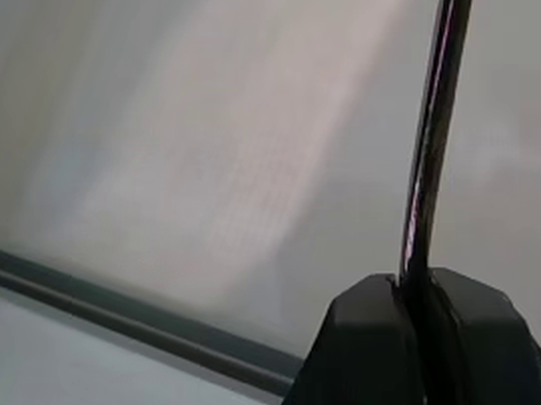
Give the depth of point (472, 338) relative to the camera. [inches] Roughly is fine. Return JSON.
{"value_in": 3}

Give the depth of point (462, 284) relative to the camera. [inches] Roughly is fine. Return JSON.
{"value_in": 3}

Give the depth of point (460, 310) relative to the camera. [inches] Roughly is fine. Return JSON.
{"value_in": 3}

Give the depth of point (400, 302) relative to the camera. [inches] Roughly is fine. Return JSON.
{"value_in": 3}

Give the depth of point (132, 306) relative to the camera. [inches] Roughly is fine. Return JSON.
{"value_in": 30}

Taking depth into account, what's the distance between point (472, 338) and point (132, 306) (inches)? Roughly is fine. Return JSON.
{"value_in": 28}

